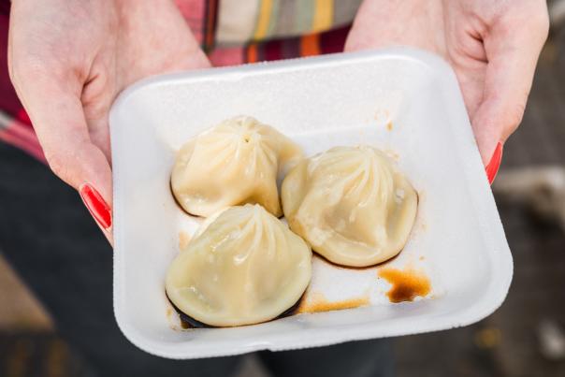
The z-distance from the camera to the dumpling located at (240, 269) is 40 centimeters.
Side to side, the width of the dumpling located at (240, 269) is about 6 centimeters.
